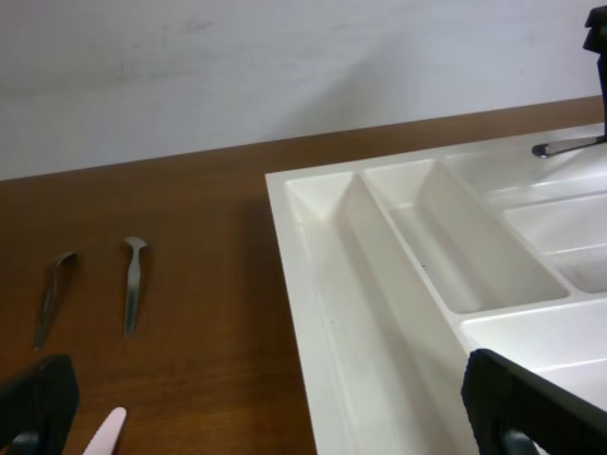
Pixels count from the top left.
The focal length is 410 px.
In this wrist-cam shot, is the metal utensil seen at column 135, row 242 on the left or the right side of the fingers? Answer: Left, no doubt.
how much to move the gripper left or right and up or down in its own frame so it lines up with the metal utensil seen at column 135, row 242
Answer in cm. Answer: Move 14.4 centimetres to the left and 12.9 centimetres down.
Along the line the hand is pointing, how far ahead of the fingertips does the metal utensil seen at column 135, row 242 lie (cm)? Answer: 30.7 centimetres or so.
